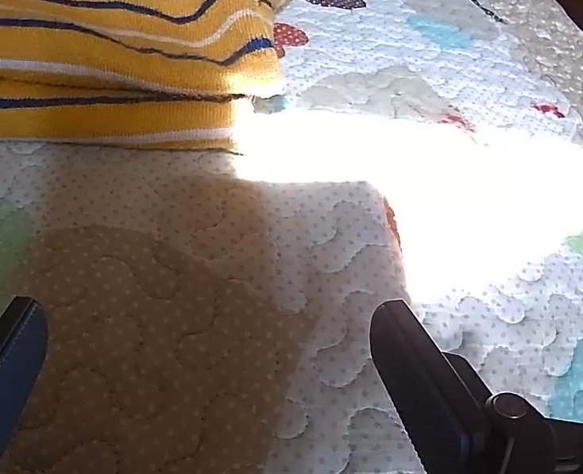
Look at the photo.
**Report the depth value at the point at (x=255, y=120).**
approx. 245 millimeters

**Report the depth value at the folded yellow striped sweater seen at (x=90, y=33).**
approx. 189 millimeters

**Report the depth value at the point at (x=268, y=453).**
approx. 144 millimeters

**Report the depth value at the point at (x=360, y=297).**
approx. 185 millimeters

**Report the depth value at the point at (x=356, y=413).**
approx. 157 millimeters

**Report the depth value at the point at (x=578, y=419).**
approx. 160 millimeters

